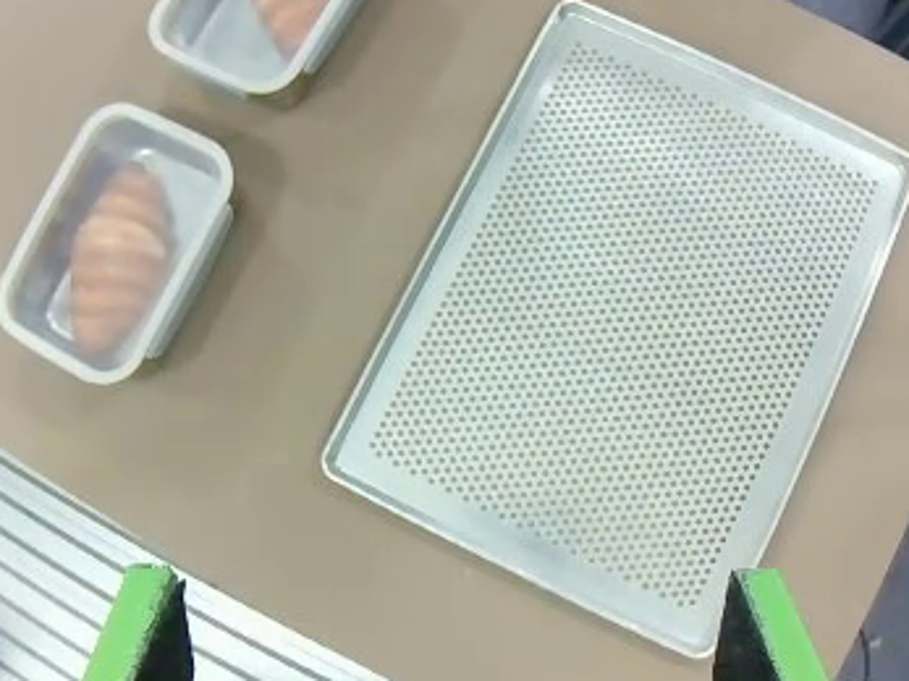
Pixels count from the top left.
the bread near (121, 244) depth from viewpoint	0.673 metres
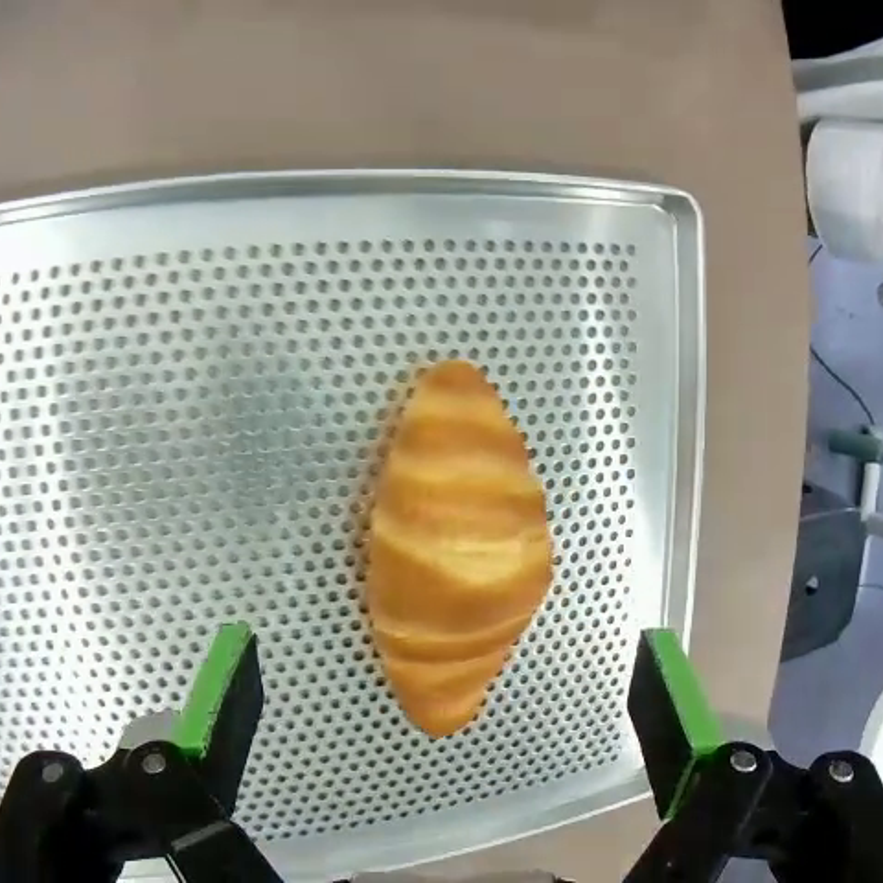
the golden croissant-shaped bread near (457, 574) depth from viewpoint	0.217 metres
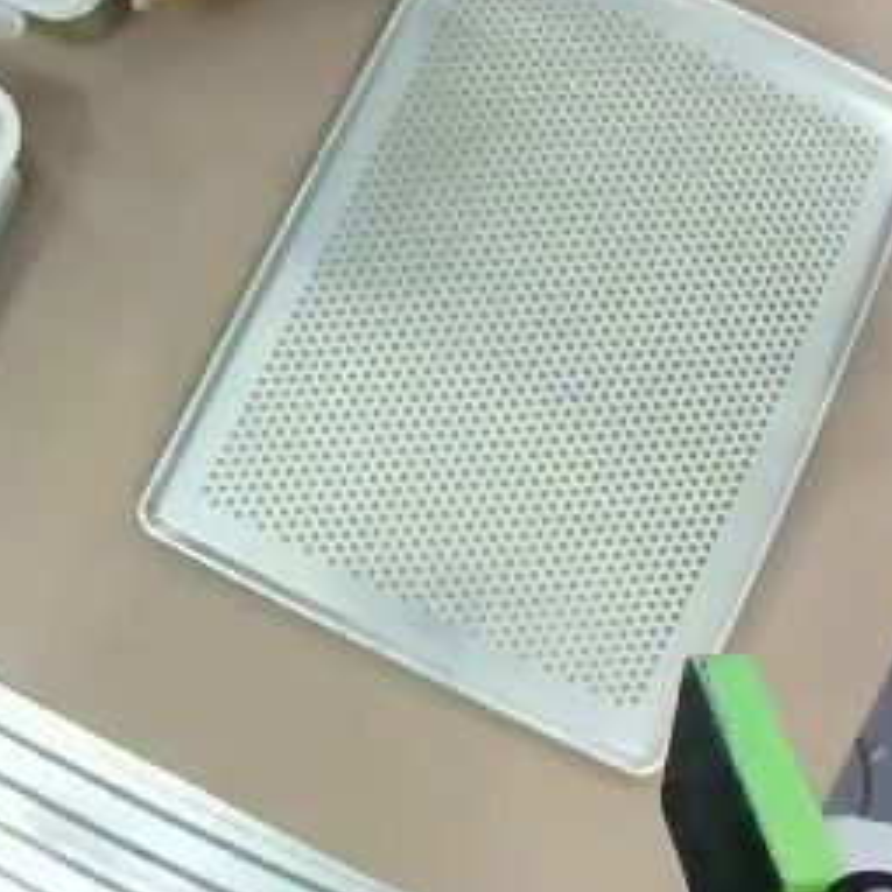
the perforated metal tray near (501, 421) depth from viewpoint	0.665 metres
